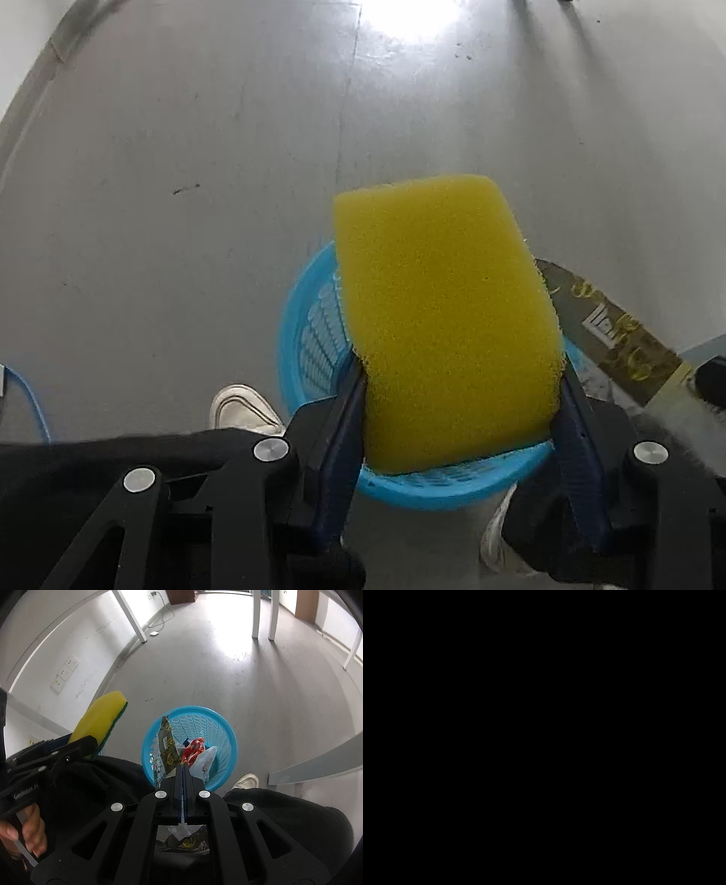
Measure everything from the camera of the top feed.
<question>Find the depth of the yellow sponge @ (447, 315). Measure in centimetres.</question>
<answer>Roughly 11.6 centimetres</answer>
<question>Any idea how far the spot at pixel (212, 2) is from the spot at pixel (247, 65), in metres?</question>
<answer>Roughly 0.266 metres</answer>
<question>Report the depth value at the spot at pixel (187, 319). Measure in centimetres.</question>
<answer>Roughly 60.6 centimetres</answer>
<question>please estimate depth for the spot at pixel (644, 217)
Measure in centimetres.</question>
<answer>Roughly 71.8 centimetres</answer>
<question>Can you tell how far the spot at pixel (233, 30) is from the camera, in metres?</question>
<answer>Roughly 0.821 metres</answer>
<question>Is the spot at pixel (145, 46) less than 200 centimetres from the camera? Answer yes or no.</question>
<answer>Yes</answer>
